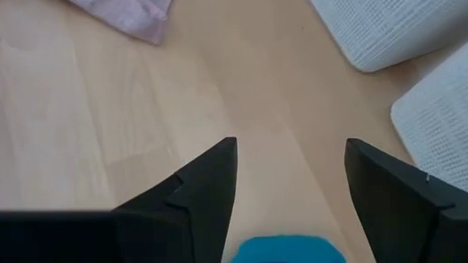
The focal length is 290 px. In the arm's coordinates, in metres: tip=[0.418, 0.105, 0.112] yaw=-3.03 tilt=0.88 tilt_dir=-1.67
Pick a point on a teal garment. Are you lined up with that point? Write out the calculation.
Teal garment: at (282, 249)
Spot straight below the gripper: (242, 203)
Offset right in the picture ≈ 0.032 m
Offset up in the picture ≈ -0.031 m
Picture right, in the arm's axes = (cos(yaw), sin(yaw)) = (cos(-3.03), sin(-3.03)) = (-0.994, -0.111)
Picture up, in the arm's axes = (-sin(yaw), cos(yaw)) = (0.111, -0.994)
Move = offset right * picture right + offset up * picture up = 0.032 * (-0.994, -0.111) + (-0.031) * (0.111, -0.994) = (-0.035, 0.027) m
Target = tip + move = (0.418, 0.105) + (-0.035, 0.027) = (0.383, 0.132) m
Distance to move = sqrt((-0.035)^2 + 0.027^2) = 0.044 m
Lined up (within 0.02 m)? 0.044 >= 0.02, so no
